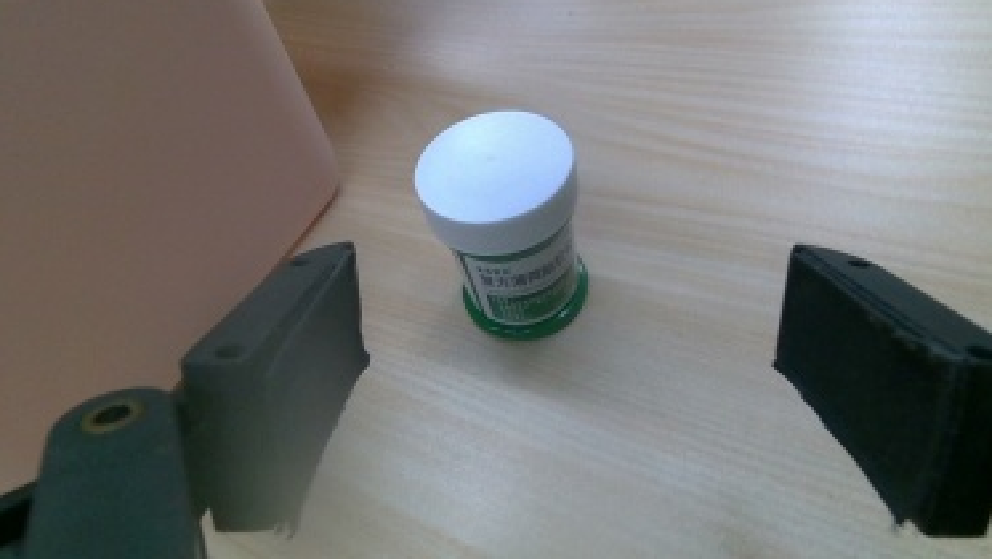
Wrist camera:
1. narrower than 20 mm, the round white cap near 496,166?
no
2. Give the depth of the round white cap near 496,166 relative to the camera.
approx. 140 mm
